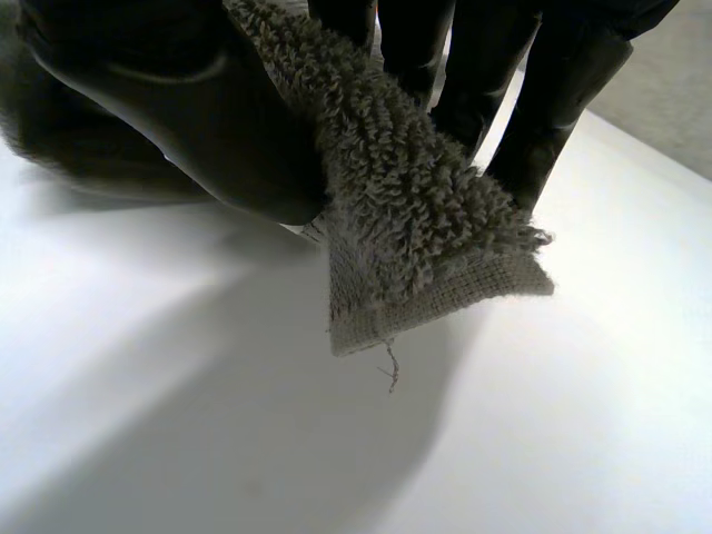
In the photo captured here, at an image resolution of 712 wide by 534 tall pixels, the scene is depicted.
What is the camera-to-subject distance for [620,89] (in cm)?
62.2

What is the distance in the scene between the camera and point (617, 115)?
635 mm

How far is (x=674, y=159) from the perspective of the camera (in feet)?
2.026

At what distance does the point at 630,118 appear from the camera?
629 millimetres

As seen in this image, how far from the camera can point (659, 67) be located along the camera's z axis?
1.930 ft

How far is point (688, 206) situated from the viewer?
506 mm

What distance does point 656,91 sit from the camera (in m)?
0.600

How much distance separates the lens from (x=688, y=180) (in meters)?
0.564

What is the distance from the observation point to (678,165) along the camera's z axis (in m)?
0.593
